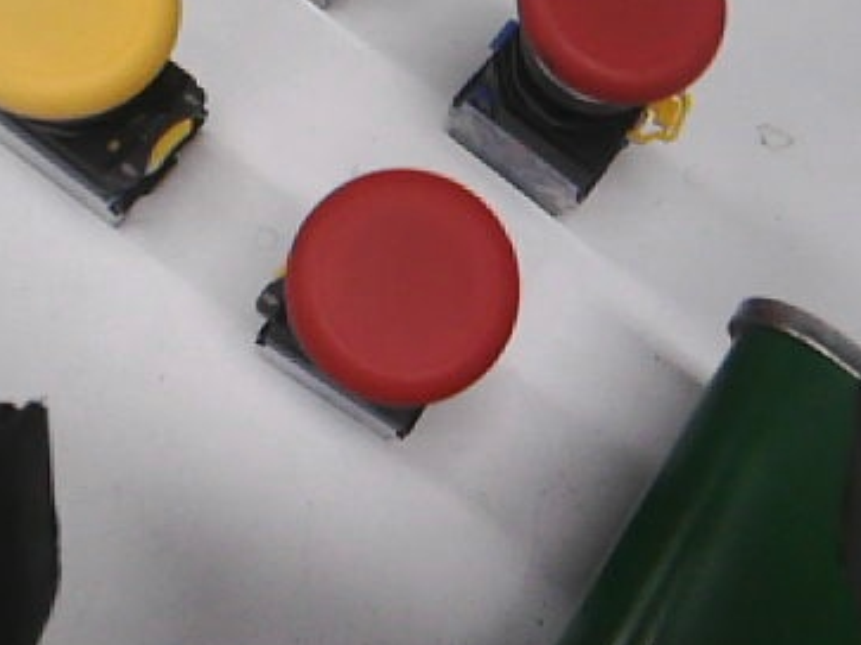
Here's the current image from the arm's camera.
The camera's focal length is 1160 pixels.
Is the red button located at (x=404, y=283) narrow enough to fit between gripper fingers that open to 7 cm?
yes
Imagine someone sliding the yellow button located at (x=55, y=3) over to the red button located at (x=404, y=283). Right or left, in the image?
right
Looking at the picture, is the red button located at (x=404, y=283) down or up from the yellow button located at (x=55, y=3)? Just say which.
down
